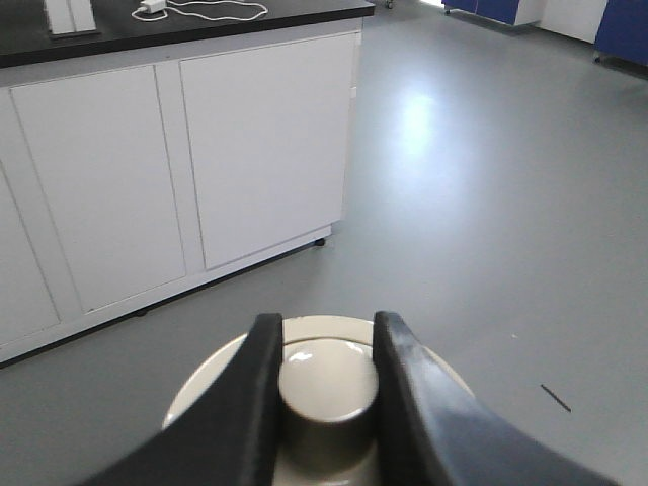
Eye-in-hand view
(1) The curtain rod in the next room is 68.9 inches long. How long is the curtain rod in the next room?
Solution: The curtain rod in the next room is 68.9 inches long.
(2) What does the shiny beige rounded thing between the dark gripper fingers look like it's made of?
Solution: It looks like smooth, glossy plastic or ceramic.
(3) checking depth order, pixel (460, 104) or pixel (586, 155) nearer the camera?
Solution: pixel (586, 155)
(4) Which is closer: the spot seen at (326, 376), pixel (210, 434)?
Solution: pixel (210, 434)
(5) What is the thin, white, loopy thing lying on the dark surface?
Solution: A white cable
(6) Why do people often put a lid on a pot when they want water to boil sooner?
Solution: A lid traps heat and steam, so the water warms up faster.
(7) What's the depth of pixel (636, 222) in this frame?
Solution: about 1.94 metres
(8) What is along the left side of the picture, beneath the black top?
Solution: White cabinets
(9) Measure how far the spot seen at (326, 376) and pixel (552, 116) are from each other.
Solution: about 2.99 metres
